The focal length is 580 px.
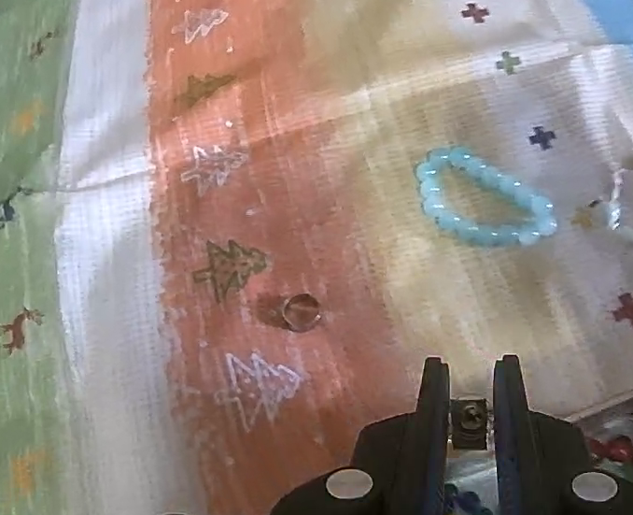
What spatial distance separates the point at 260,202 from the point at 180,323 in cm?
8.1

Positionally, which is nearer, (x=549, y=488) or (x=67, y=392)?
(x=549, y=488)

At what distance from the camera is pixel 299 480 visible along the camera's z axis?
0.250 meters

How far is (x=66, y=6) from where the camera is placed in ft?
1.412

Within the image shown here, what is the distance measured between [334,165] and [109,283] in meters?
0.145

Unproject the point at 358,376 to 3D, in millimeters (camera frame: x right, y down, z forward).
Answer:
(19, 57, 271)

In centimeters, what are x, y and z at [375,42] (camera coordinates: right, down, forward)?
(3.4, -14.0, 35.7)

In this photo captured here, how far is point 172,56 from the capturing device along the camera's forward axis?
0.382 meters

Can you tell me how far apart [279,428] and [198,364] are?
5.2 cm

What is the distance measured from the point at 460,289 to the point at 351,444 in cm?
9.5

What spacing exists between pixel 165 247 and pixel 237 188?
5.3cm

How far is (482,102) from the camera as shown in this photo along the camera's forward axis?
32.5 centimetres

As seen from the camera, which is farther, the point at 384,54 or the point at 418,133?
the point at 384,54

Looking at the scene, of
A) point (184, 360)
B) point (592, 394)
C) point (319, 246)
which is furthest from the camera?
point (319, 246)

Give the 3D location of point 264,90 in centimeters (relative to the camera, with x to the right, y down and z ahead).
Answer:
(-3.6, -10.4, 35.5)

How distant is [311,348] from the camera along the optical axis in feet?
0.920

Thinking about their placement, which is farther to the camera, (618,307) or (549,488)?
(618,307)

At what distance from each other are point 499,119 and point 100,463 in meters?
0.291

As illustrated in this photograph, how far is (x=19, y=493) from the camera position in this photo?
0.263 metres

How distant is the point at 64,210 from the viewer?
13.12 inches

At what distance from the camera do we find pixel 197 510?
0.806 feet

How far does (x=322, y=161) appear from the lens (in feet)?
1.073

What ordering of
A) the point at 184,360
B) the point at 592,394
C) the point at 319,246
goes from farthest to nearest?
1. the point at 319,246
2. the point at 184,360
3. the point at 592,394
